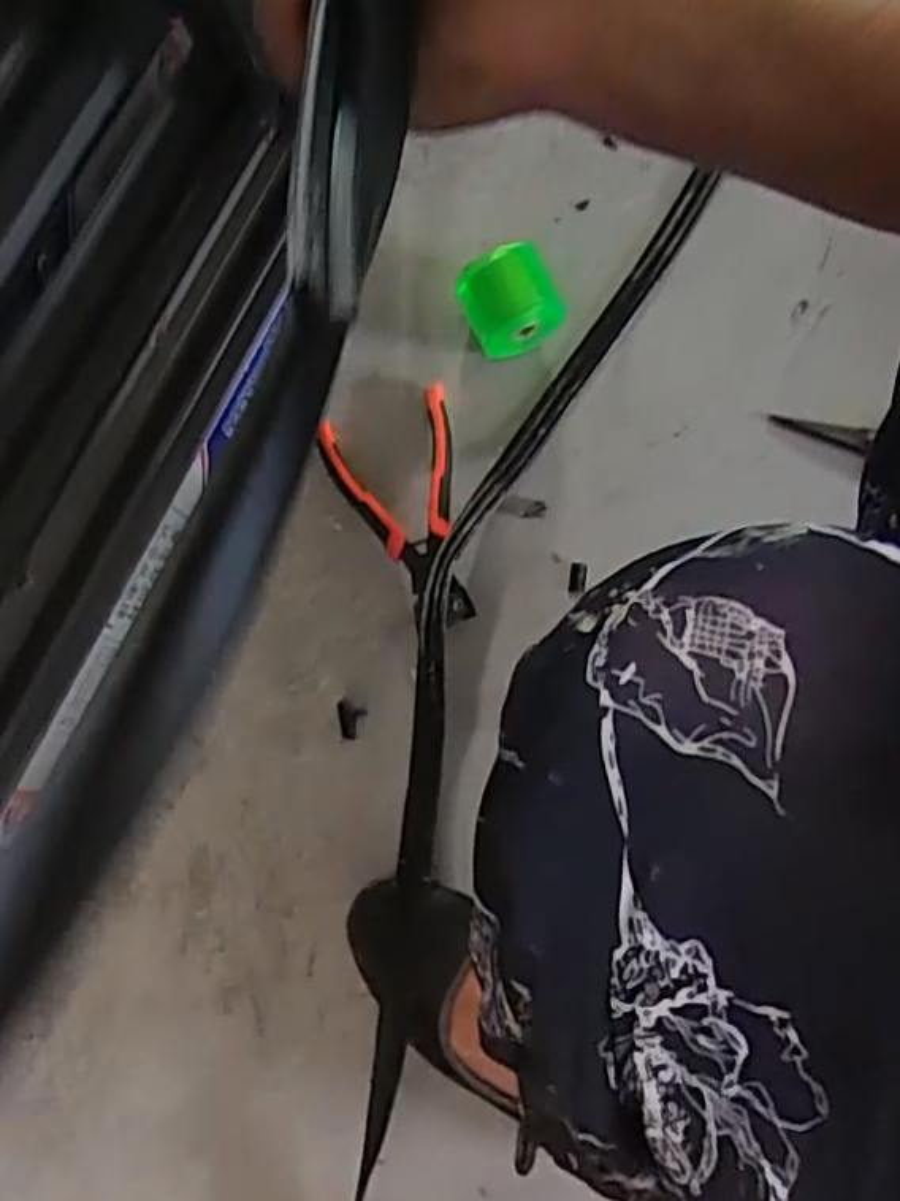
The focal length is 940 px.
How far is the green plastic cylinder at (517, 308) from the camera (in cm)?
64.7
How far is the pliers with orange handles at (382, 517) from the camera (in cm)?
63.8
